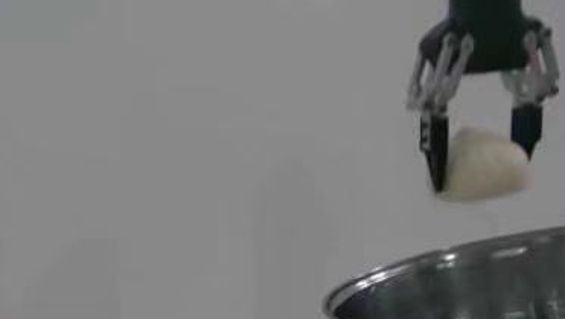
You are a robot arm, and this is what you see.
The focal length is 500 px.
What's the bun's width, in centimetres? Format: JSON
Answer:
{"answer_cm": 6}
